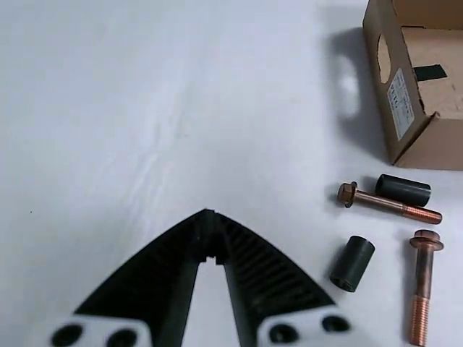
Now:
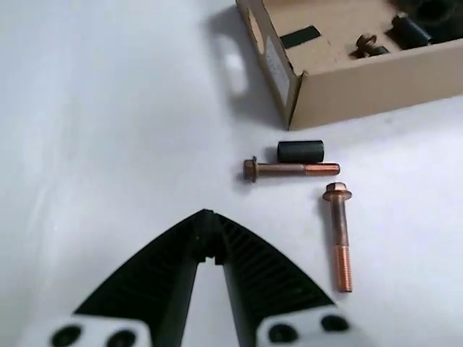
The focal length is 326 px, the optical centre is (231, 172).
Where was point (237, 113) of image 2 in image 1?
[343, 135]
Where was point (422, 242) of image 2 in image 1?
out of view
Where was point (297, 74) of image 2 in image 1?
[427, 114]
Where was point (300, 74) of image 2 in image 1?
[431, 115]
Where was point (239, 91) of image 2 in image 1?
[349, 114]
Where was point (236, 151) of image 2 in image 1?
[334, 172]
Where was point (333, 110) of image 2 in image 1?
[447, 157]
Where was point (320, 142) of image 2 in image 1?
[427, 186]
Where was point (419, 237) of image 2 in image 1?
out of view
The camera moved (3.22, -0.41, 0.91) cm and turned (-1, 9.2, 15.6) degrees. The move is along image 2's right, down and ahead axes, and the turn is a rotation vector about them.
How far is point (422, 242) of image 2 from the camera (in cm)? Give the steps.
Match in image 1: out of view, so can't triangulate
Estimated depth ~ 22.6 cm
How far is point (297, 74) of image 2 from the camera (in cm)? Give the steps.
Match in image 1: (427, 114)
Lens distortion: small
Corrected for the turn = (427, 114) rotated by (1, -9.2, -15.6) degrees = (341, 72)
Shift in x = 341 - 297 = 44 px
Pixels from centre = 341 - 231 = 110 px
Depth = (focal length * move right - pixels from centre * move ahead) / shift = (326 * 3.22 - 110 * 0.91) / 44 = (1049.72 - 100.1) / 44 = 949.62 / 44 = 21.6 cm
